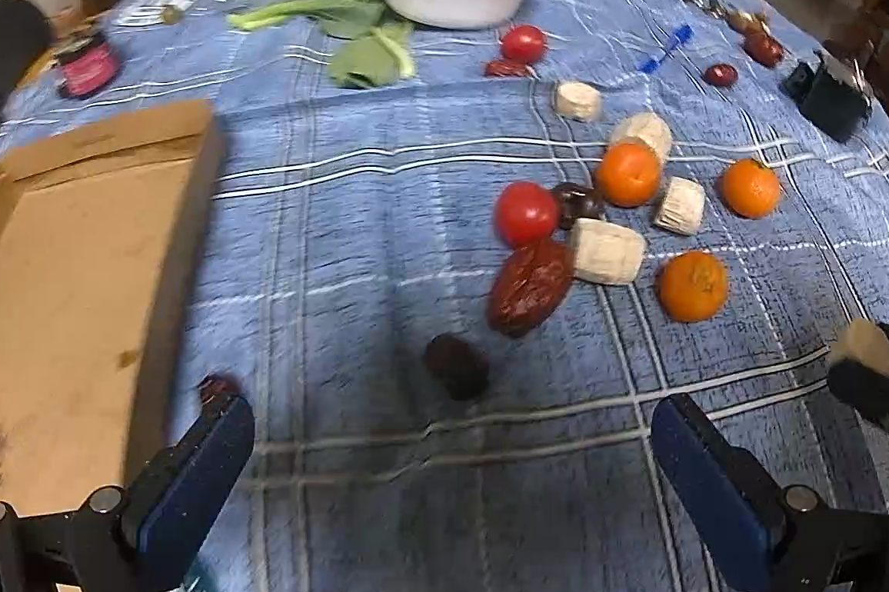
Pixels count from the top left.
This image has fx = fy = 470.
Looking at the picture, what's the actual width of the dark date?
It's about 20 mm across.
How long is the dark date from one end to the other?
around 28 mm
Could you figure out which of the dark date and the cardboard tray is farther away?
Looks like the cardboard tray.
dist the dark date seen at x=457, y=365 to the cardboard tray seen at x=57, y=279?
About 233 mm, straight-line.
